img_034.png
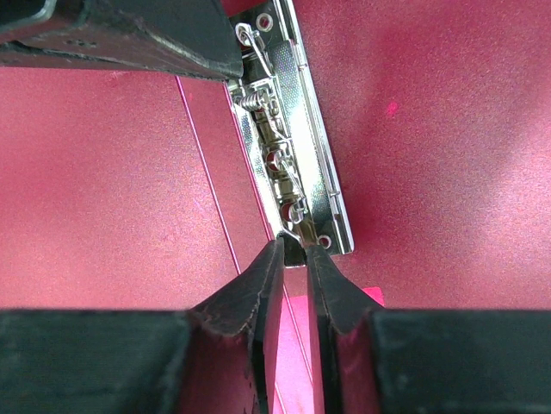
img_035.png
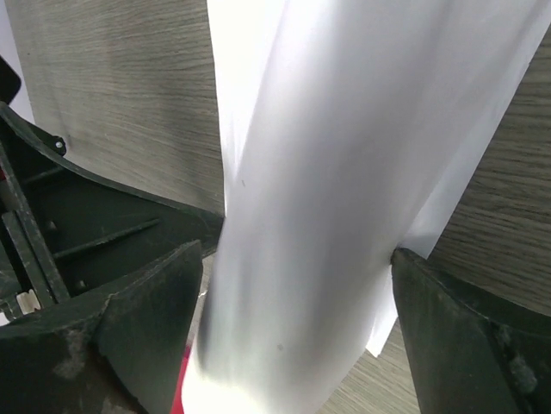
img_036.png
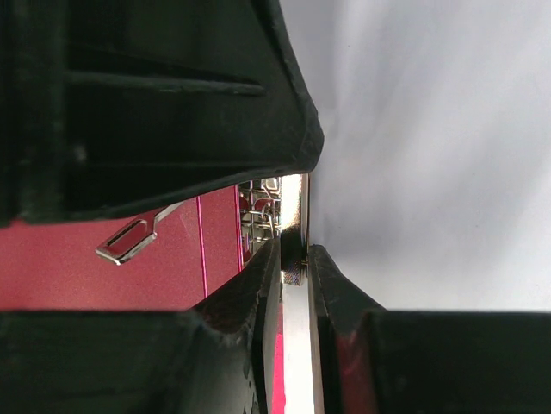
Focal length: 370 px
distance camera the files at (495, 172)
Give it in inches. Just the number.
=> 4.7
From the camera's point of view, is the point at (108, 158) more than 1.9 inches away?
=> yes
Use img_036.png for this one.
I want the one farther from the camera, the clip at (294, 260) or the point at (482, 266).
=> clip at (294, 260)
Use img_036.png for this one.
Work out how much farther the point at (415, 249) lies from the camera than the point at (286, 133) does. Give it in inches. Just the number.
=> 1.5
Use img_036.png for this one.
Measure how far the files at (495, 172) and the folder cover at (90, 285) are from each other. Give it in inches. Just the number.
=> 7.8
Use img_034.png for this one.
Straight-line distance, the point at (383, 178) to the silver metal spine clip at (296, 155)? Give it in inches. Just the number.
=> 1.4
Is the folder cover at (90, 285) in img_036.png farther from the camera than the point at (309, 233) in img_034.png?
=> yes
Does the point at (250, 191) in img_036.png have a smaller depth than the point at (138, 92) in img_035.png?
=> yes
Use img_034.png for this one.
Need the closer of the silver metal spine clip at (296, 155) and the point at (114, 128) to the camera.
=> silver metal spine clip at (296, 155)
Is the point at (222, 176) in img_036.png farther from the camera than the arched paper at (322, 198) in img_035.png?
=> no
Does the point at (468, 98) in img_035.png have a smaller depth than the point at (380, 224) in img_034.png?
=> yes
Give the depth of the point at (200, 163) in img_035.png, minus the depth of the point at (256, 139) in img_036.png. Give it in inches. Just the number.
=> 6.0
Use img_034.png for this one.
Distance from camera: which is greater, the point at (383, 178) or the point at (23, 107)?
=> point at (23, 107)
